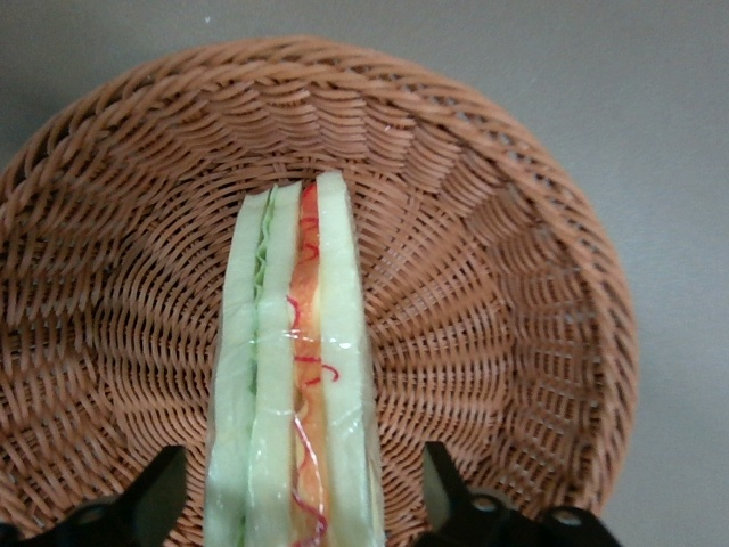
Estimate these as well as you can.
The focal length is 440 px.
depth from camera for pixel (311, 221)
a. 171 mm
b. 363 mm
a
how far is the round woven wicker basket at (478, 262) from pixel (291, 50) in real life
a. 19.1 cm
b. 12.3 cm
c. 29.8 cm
b
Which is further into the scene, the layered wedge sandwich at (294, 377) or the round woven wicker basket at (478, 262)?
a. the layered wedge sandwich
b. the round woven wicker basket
b
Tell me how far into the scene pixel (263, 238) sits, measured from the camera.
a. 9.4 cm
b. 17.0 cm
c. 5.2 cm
b
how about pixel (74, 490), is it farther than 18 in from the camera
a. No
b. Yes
a
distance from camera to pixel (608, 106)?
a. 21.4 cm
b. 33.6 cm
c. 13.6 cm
a
